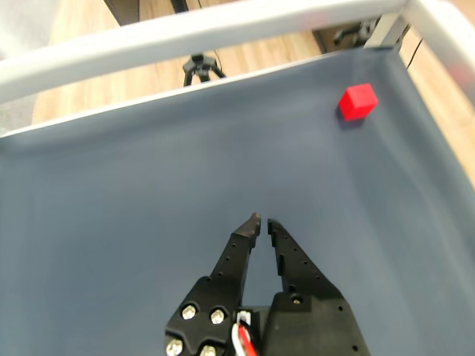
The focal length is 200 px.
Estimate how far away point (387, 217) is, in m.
0.234
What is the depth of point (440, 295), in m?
0.208
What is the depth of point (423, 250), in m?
0.222
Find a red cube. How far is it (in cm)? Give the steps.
Location: (358, 101)
Edge pixels: (352, 86), (363, 118)
Apparent size = √((363 − 352)² + (118 − 86)²) = 34 px
Actual size ≈ 4.4 cm
Depth = focal length × actual size / apparent size = 200 × 4.4 / 34 = 25.9 cm
